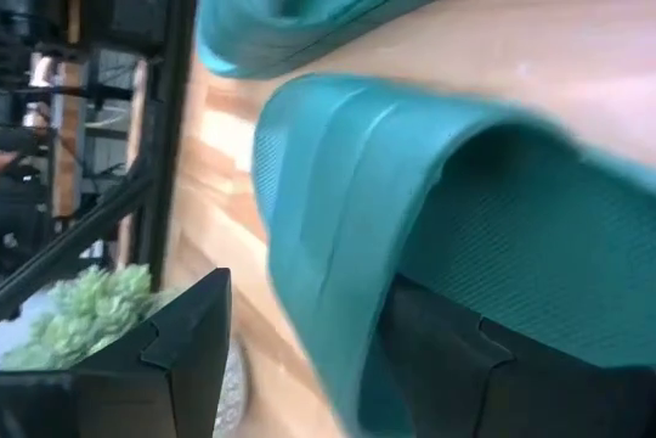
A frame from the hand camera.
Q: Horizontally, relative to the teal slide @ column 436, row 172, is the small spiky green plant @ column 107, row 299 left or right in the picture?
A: left
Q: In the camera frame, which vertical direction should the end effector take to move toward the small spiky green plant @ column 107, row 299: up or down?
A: down
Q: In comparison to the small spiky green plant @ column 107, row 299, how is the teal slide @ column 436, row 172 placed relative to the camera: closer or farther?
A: closer
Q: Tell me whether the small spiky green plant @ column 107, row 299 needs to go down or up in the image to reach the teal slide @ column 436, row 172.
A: up
